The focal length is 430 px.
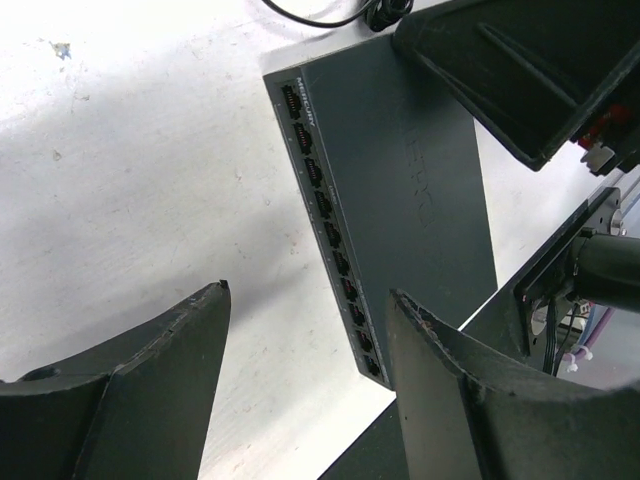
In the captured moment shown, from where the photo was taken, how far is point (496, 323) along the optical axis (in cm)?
32.2

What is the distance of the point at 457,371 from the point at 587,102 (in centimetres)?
10.5

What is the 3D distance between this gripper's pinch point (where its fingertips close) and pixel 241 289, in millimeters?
42

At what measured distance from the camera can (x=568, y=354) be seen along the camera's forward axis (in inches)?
16.26

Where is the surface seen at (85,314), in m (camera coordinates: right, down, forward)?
(-0.079, 0.025, 0.144)

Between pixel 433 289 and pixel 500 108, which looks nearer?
pixel 500 108

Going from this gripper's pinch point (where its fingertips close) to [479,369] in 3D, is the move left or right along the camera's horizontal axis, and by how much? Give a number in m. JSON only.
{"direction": "right", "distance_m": 0.034}

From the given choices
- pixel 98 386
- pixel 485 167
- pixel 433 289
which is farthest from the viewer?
pixel 485 167

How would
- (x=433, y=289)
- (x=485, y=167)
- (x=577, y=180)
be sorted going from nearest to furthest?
(x=433, y=289)
(x=485, y=167)
(x=577, y=180)

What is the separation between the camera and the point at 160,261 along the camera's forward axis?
15.7cm

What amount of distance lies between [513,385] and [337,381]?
0.168 metres

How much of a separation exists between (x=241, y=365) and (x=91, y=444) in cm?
12.6

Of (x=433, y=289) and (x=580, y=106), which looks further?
(x=433, y=289)

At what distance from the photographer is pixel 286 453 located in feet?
0.691

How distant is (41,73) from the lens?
0.127 metres

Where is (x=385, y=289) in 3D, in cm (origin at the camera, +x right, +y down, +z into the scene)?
(3.0, 2.3, 20.0)

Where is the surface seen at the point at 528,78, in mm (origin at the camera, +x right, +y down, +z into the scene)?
(72, -56, 150)

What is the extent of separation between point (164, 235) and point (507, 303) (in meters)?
0.268

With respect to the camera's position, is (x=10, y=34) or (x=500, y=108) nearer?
(x=10, y=34)

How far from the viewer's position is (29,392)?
5.6 centimetres

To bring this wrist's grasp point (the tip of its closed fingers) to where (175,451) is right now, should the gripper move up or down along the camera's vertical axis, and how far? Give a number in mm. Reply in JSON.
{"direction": "down", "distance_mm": 29}

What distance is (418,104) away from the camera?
0.193 metres

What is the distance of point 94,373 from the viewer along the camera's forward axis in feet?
0.244

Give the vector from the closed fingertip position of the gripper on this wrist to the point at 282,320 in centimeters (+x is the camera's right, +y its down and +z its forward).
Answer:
(-1.2, 1.8, 4.8)

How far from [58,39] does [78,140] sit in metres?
0.029

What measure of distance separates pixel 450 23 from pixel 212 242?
12.2 cm

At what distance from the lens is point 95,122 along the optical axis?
13.8 cm
